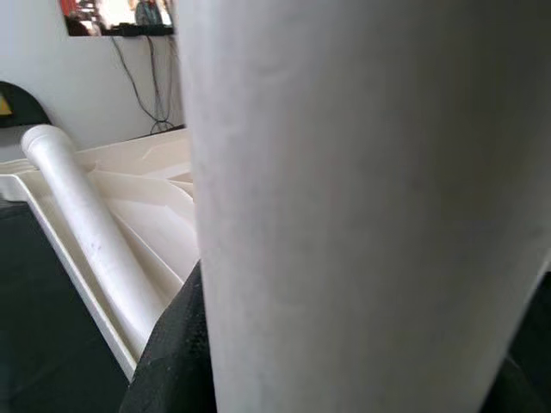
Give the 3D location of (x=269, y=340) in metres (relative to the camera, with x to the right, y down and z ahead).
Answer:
(-0.001, 0.024, 0.059)

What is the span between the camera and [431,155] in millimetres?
46

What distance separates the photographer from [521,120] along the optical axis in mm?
45

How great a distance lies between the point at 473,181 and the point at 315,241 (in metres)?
0.023

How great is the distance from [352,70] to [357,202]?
0.017 metres

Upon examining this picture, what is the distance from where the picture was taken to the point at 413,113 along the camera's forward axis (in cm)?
4.4

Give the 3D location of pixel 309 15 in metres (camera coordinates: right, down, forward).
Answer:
(0.004, -0.023, 0.042)

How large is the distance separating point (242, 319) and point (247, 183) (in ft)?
0.081

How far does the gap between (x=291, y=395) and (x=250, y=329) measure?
15 mm

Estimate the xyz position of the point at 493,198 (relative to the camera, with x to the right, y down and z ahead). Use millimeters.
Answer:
(31, -1, 49)

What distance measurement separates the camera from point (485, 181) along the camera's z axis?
0.048 metres

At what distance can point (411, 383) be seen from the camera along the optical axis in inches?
2.42

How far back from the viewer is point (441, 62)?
0.042m

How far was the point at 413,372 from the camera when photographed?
61 millimetres

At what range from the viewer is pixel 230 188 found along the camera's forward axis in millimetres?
53

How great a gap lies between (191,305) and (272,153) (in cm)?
3.8

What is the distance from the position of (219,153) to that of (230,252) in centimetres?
1.6

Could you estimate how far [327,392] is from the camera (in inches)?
2.43
